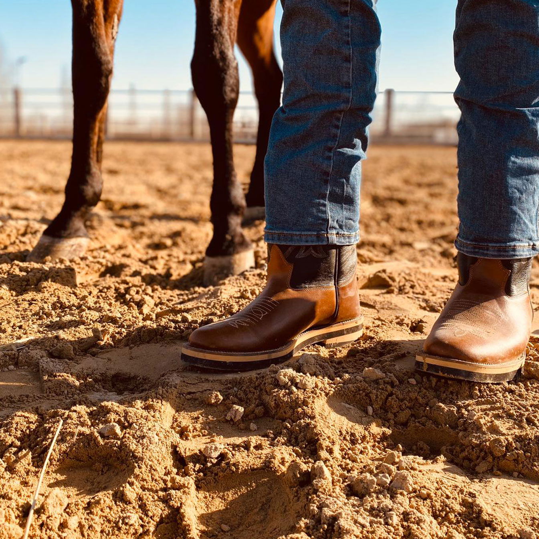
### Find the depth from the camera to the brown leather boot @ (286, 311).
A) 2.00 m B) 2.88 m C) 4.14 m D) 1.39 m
D)

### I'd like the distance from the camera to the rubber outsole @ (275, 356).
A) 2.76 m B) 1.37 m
B)

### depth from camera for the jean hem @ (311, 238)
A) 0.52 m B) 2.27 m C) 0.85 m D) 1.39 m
D)

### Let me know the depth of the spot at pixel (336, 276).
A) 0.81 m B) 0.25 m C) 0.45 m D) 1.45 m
D)

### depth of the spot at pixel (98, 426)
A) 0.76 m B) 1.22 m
B)

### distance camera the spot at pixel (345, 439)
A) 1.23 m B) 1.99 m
A)

